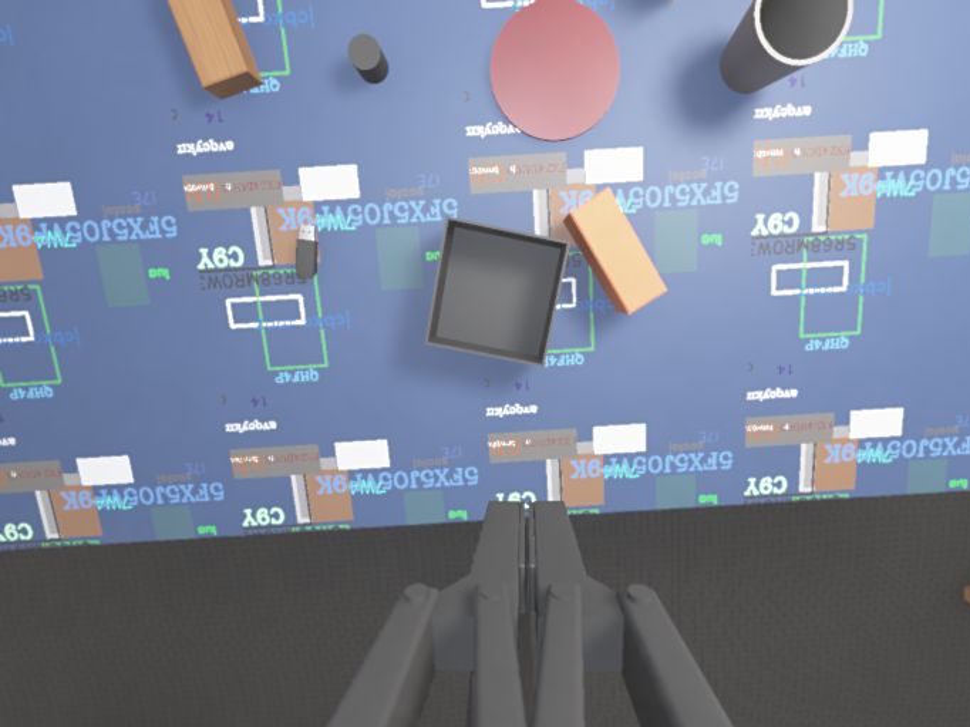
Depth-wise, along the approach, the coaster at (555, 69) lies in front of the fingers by 12.3 in.
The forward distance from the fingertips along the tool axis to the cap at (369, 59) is 11.2 in.
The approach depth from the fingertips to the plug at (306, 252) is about 11.6 in.
